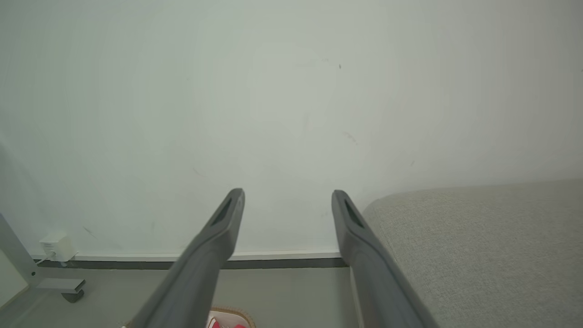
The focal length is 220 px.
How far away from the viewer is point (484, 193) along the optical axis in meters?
0.390

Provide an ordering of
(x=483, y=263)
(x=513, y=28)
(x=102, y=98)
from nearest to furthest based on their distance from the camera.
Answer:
(x=483, y=263) < (x=513, y=28) < (x=102, y=98)

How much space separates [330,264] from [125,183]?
2.285 ft

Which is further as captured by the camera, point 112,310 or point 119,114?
point 112,310

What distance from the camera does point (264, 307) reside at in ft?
2.096

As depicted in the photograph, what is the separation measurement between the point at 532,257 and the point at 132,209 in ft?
3.035

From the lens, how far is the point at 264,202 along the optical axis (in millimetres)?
661

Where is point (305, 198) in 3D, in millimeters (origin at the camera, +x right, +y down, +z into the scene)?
(43, 46, 644)

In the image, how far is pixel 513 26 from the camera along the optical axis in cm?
42.5

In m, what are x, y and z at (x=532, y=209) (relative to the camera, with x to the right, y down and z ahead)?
(0.374, 0.041, 0.324)

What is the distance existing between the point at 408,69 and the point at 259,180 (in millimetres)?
452

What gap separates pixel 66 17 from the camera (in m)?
0.486

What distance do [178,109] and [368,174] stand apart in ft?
1.724

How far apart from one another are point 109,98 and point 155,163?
0.197 meters

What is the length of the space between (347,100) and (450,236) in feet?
1.165

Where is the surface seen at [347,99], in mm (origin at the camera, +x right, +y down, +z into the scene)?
(134, -195, 523)

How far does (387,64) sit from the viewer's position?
0.483 m

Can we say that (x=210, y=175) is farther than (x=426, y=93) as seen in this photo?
Yes

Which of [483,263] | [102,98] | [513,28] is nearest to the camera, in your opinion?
[483,263]

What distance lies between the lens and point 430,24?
44.3 centimetres

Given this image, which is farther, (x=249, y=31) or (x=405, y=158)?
(x=405, y=158)

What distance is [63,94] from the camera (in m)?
0.566

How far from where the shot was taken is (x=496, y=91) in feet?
1.582
